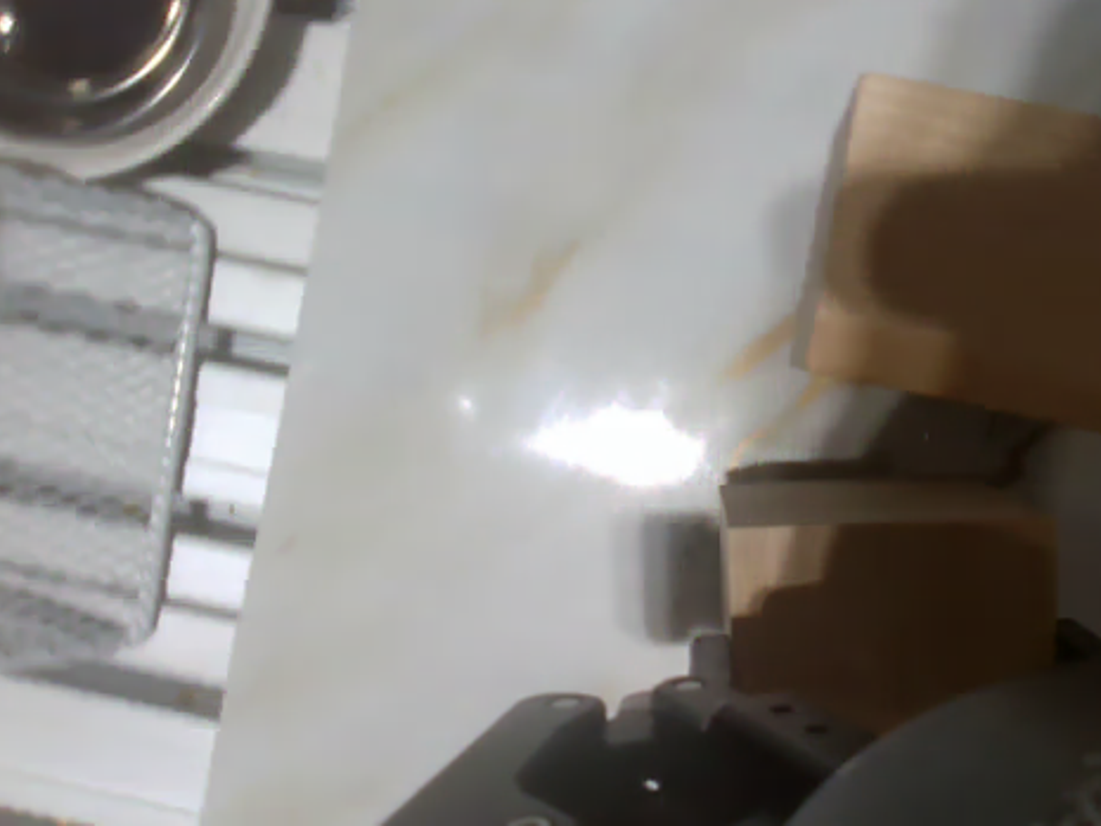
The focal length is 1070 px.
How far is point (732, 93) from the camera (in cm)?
26.4
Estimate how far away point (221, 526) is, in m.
0.272
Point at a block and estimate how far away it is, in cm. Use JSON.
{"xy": [995, 207], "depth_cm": 20.5}
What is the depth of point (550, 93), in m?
0.265
